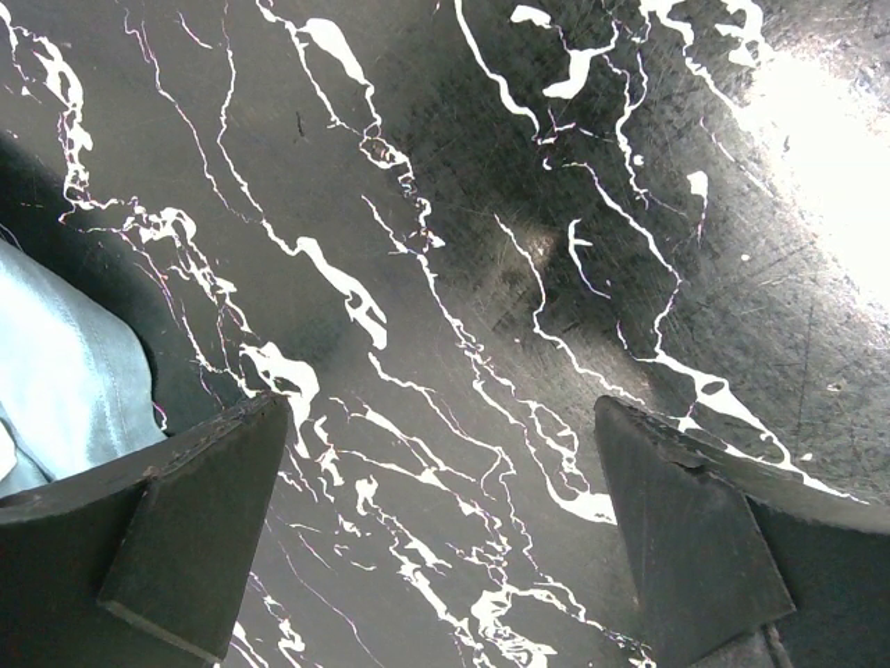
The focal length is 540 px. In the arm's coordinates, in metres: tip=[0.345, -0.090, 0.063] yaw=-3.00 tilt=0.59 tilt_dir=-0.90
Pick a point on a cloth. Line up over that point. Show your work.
Cloth: pixel (75, 376)
Where the gripper would land: (489, 342)
Offset right in the picture ~ -0.185 m
Offset up in the picture ~ -0.033 m
Picture right, in the arm's axes = (cos(yaw), sin(yaw)) = (cos(-3.00), sin(-3.00)) = (-0.990, -0.141)
Picture up, in the arm's axes = (-sin(yaw), cos(yaw)) = (0.141, -0.990)
Move = offset right * picture right + offset up * picture up = -0.185 * (-0.990, -0.141) + (-0.033) * (0.141, -0.990) = (0.178, 0.059) m
Target = tip + move = (0.345, -0.090) + (0.178, 0.059) = (0.523, -0.031) m
Distance to move = sqrt(0.178**2 + 0.059**2) = 0.188 m
Lined up to begin with (within 0.02 m)? 0.188 >= 0.02, so no
